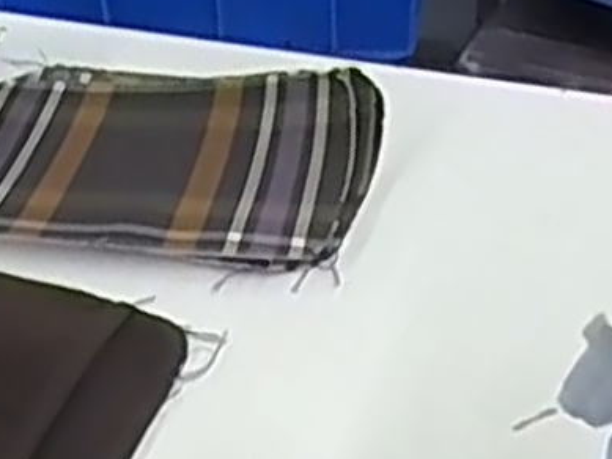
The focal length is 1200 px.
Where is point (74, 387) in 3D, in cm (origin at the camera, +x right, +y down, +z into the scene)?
(-8.3, 5.7, 42.5)

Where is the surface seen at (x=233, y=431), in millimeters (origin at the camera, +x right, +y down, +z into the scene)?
(-26, 72, 424)

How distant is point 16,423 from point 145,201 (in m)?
0.147

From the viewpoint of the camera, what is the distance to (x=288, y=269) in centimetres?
48.2

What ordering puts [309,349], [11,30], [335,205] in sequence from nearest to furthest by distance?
[309,349] < [335,205] < [11,30]

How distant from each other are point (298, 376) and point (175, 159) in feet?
0.485

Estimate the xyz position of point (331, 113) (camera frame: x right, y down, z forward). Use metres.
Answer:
(0.011, -0.054, 0.559)

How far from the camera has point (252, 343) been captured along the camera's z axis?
455 millimetres

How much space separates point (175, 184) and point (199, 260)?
0.213 feet

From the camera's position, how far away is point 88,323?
45.4 cm

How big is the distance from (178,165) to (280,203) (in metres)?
0.061

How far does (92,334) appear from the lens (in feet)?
1.467

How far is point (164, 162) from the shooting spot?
1.803 feet

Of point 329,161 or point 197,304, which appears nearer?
point 197,304

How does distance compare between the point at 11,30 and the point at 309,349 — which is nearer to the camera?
the point at 309,349

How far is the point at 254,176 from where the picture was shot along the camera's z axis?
1.753 feet

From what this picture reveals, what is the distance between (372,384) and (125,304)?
0.334 ft

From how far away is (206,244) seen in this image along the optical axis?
49.1 centimetres

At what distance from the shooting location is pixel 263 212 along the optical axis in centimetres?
50.9

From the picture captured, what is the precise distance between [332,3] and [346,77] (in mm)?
584

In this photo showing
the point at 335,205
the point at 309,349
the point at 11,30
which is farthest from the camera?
the point at 11,30

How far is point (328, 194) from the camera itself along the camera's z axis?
0.520 metres

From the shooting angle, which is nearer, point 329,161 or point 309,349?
point 309,349
